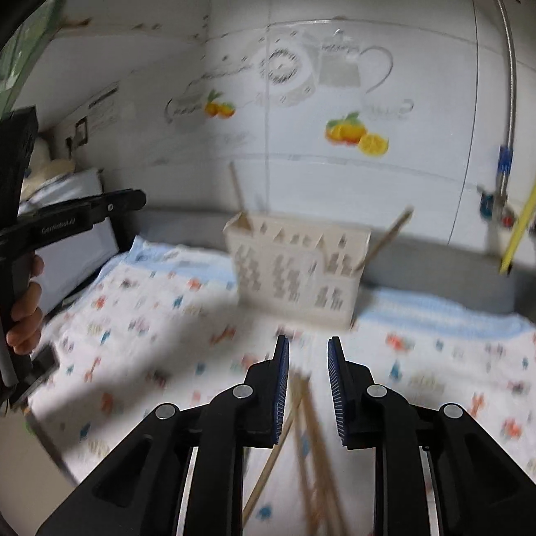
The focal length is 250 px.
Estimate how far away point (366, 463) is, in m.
0.22
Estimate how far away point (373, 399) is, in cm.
7.4
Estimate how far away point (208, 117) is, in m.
0.38
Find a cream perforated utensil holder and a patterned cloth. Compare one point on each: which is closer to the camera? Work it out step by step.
Cream perforated utensil holder: pixel (298, 268), depth ≈ 32.8 cm
Patterned cloth: pixel (141, 313), depth ≈ 39.1 cm
Compare the depths: 32.8 < 39.1
Closer to the camera: cream perforated utensil holder
